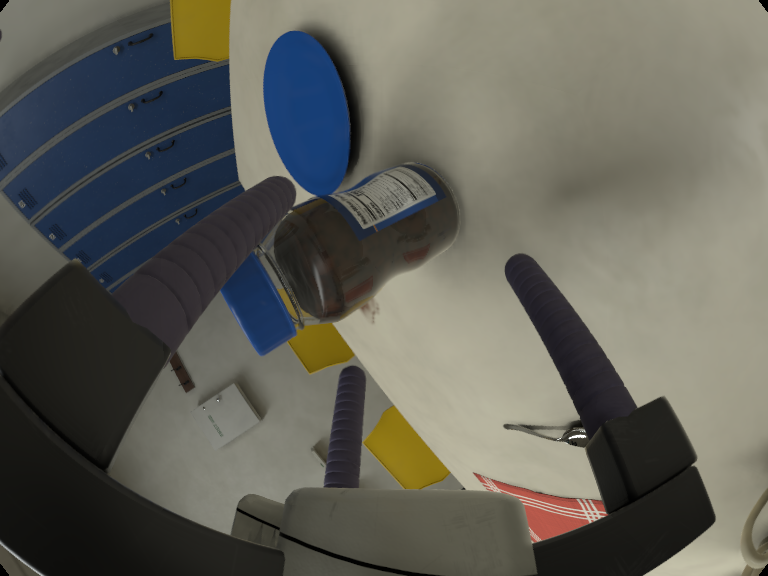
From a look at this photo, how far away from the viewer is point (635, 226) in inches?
4.18

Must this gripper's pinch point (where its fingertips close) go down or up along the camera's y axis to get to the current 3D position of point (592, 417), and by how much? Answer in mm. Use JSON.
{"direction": "down", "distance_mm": 36}

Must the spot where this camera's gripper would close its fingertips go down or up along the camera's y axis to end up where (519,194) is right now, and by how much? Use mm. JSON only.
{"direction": "up", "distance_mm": 57}

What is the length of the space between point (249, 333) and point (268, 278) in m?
0.030

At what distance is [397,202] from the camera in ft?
0.566

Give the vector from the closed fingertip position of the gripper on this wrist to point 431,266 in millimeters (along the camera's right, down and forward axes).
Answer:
(43, -19, 122)

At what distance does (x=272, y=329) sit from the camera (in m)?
0.140

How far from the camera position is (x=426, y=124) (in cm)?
18.0

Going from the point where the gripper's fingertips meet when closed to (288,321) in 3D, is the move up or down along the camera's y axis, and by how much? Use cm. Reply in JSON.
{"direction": "down", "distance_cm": 1.9}

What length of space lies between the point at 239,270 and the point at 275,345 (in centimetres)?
4.7

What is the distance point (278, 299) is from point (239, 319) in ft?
0.074

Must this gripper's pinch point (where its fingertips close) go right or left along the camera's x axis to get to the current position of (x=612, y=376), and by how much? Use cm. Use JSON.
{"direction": "right", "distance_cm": 6.4}

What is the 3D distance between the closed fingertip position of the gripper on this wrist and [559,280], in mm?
117

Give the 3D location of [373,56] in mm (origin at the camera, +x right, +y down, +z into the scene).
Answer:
(-8, -183, 173)

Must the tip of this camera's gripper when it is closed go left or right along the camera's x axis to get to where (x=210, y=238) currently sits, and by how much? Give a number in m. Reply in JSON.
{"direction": "left", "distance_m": 0.040}

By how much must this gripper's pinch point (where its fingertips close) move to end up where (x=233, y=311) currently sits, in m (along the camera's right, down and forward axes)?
(-0.075, 0.013, -0.015)

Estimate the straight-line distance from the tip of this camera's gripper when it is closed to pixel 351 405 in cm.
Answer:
6.7

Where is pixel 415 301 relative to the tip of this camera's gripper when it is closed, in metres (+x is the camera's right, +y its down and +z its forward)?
(0.034, 0.016, 0.175)

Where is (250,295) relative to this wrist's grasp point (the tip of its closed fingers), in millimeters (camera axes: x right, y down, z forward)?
(-67, 5, -11)

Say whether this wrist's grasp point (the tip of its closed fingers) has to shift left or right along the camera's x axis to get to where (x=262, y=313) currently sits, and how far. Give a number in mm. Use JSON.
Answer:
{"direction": "left", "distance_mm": 62}
